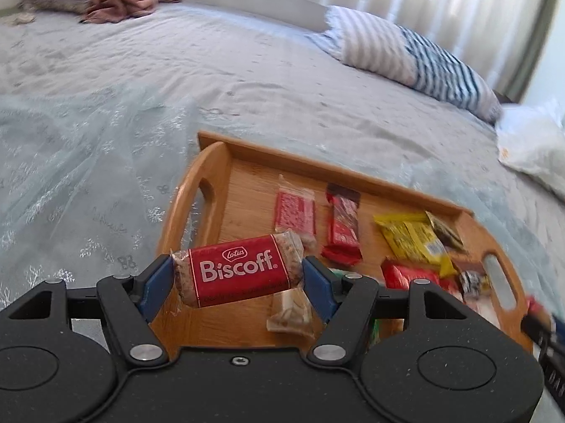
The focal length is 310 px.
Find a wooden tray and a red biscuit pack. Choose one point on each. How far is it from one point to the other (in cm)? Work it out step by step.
Wooden tray: at (236, 174), depth ≈ 30.8 cm
Red biscuit pack: at (263, 265), depth ≈ 14.4 cm
Offset across the image ≈ 5.1 cm
Depth offset = 30.8 - 14.4 = 16.4 cm
Distance = √(offset across the image² + depth offset²) = √(5.1² + 16.4²) = 17.2 cm
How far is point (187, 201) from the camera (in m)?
0.217
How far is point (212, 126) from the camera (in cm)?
37.8
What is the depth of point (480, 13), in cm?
111.8
